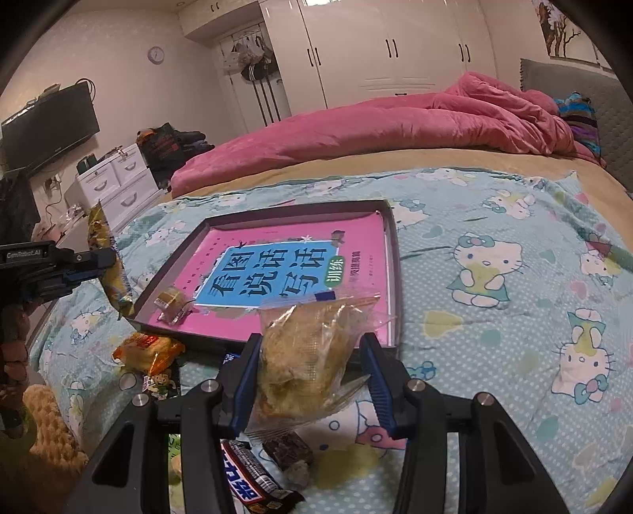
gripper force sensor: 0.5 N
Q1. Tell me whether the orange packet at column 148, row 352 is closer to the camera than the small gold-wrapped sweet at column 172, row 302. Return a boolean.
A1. True

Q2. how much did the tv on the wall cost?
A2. I can't tell what the TV cost from a photo.

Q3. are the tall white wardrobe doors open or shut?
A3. The wardrobe doors are shut.

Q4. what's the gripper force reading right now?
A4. The gripper force sensor reads 0.5 N.

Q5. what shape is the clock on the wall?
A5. The wall clock is round.

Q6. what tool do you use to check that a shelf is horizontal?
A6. A spirit level

